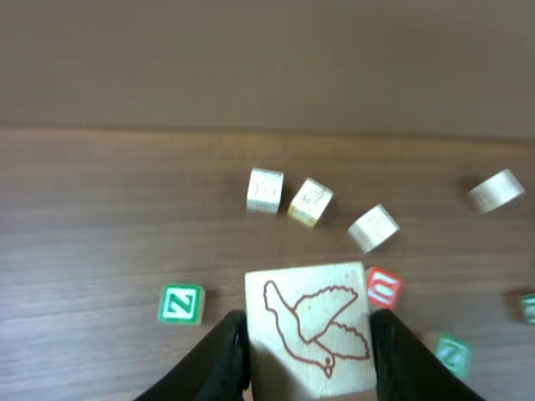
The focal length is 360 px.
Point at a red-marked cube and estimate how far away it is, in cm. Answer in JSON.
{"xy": [385, 284], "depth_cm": 32.3}
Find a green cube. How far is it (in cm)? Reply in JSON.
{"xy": [182, 295], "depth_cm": 29.3}
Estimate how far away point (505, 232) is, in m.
0.400
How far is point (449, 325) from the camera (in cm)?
35.1
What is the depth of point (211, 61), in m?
0.294
